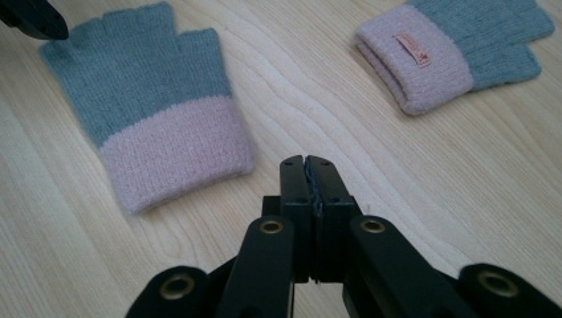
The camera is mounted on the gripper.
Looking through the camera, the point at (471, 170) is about 190 millimetres away.
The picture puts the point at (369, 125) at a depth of 197 millimetres.
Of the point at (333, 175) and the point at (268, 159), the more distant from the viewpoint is the point at (268, 159).
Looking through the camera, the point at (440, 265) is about 170 millimetres away.
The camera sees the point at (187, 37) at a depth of 208 millimetres.
